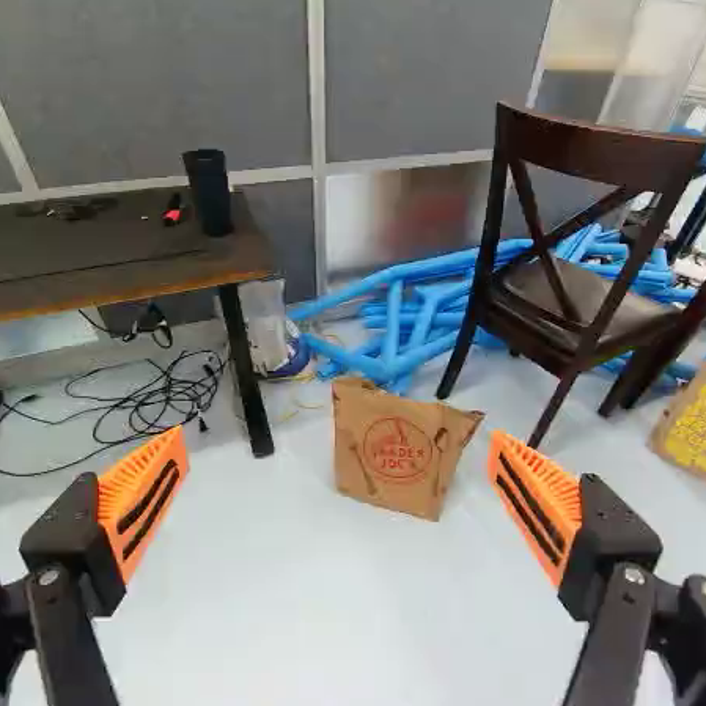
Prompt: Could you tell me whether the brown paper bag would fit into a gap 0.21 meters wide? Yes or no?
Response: No.

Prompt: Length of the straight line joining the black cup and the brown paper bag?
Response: 0.775 meters.

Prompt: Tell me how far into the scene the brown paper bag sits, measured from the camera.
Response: 0.996 meters.

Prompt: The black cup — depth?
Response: 0.805 meters.

